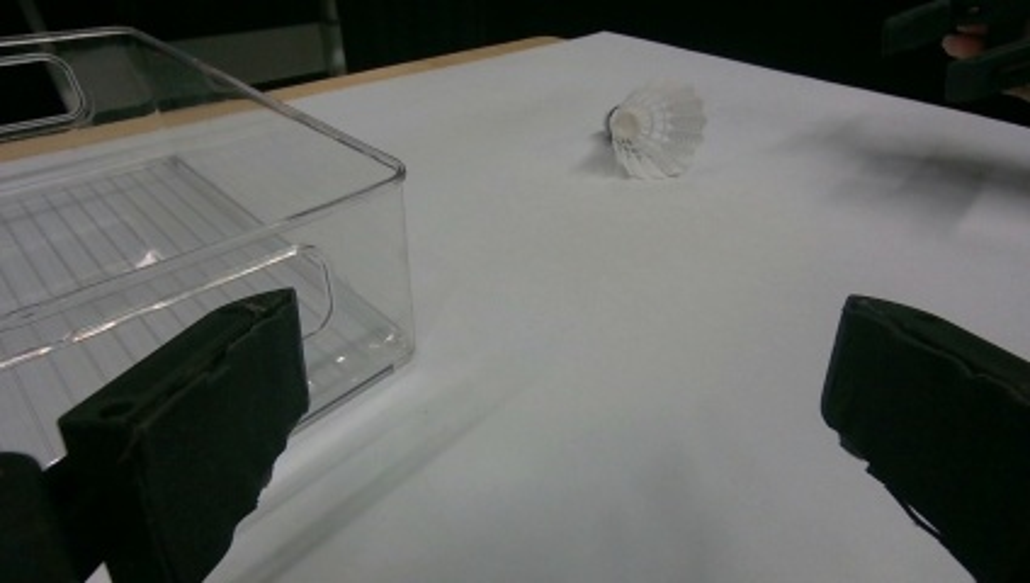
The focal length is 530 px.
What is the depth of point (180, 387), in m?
0.062
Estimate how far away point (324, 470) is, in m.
0.167
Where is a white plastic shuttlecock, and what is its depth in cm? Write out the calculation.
Location: (657, 122)
Edges: (608, 129), (700, 129)
Size in the image = 700 - 608 = 92 px
Physical size ≈ 6.2 cm
Distance = focal length * physical size / size in the image = 530 * 6.2 / 92 = 35.7 cm
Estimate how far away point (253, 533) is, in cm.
15.0
